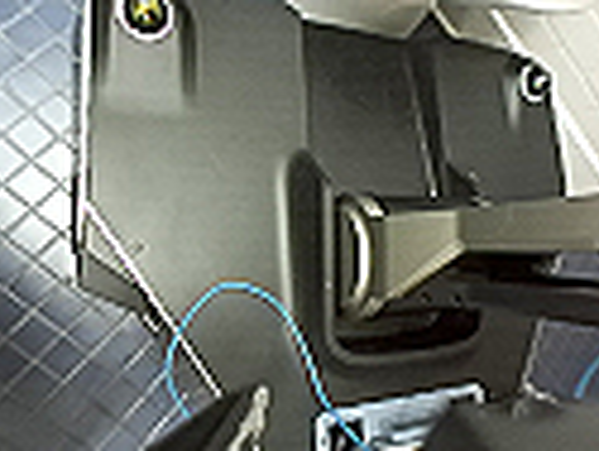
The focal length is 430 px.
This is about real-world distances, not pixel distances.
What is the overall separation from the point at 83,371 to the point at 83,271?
0.31m

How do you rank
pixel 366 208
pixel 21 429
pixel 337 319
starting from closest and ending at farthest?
pixel 366 208, pixel 337 319, pixel 21 429

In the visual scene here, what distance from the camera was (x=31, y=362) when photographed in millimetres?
630

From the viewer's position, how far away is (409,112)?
59.3 cm

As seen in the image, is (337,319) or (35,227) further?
(35,227)

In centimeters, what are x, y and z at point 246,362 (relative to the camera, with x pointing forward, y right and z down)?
(41.0, -5.0, 13.1)

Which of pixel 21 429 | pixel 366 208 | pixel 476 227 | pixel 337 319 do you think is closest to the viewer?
pixel 476 227

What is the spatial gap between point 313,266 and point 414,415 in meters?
0.20

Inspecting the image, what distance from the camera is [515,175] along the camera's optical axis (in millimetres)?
600

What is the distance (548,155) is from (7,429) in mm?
884

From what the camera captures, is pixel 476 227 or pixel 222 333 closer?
pixel 476 227

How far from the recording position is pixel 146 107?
0.42 metres

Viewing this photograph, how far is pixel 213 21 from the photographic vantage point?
467 millimetres

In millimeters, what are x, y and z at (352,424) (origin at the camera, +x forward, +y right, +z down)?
(438, 55, 207)

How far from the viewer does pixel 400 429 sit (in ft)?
1.48

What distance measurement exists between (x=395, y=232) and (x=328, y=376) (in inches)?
6.89

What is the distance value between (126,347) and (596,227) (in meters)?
0.66

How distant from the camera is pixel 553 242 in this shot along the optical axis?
241 mm

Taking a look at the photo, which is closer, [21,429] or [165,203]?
[165,203]

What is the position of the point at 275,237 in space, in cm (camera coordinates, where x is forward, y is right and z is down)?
(44.2, -2.4, 1.2)

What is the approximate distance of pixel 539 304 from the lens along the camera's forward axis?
262 millimetres

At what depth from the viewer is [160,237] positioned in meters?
0.40

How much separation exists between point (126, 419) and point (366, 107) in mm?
594
